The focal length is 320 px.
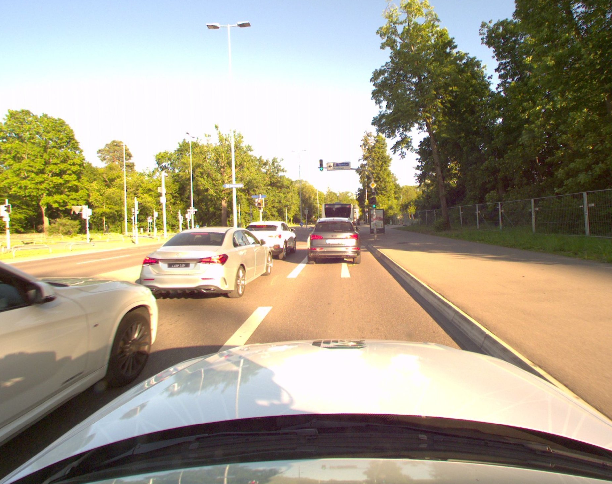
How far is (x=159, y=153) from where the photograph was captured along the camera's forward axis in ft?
252

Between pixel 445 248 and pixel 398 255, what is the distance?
3.14 m

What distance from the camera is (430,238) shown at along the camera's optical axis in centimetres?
1964

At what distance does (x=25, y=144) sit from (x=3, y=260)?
70096 millimetres

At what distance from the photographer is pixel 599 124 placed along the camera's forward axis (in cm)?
1368

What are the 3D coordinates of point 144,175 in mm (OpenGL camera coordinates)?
(-37267, 15545, -78149)

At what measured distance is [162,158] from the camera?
7726 centimetres

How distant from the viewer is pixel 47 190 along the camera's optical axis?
201 ft

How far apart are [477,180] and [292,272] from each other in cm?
2073

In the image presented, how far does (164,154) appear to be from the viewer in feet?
254

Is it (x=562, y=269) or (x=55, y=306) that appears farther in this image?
(x=562, y=269)

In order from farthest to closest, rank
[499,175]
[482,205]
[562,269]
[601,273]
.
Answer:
[482,205], [499,175], [562,269], [601,273]

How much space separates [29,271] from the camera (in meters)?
2.47

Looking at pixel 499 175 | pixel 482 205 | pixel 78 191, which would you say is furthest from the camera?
pixel 78 191

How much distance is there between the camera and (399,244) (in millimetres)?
16432

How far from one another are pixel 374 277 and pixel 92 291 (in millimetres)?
6776

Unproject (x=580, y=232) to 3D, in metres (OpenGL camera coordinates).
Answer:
(11.38, 0.38, -12.30)

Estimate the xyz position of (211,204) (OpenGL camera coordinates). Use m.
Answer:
(-18.77, 7.55, -67.08)

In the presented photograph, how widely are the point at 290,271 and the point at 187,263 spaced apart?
13.8 ft

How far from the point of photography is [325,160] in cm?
2312

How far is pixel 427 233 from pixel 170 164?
7287 cm

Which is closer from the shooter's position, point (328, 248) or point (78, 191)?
point (328, 248)
